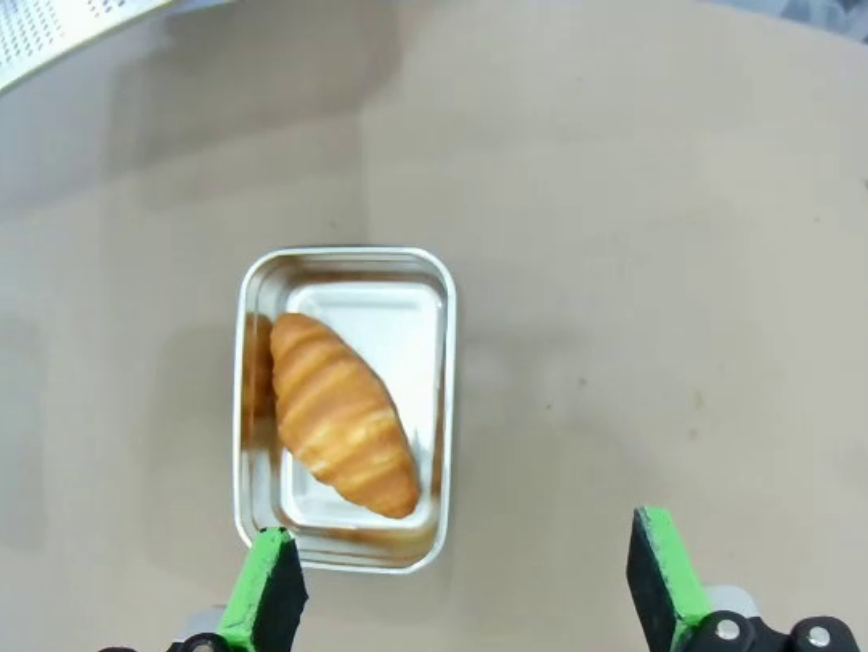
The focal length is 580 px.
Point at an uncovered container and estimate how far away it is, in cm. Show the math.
Pixel: (387, 297)
Edges: (336, 569), (349, 248)
Apparent size = √((349 - 336)² + (569 - 248)²) = 321 px
Real size ≈ 19.9 cm
Depth = focal length × real size / apparent size = 580 × 19.9 / 321 = 36.0 cm
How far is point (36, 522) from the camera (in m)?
0.399
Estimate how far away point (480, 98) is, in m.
0.367
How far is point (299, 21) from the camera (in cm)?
37.1
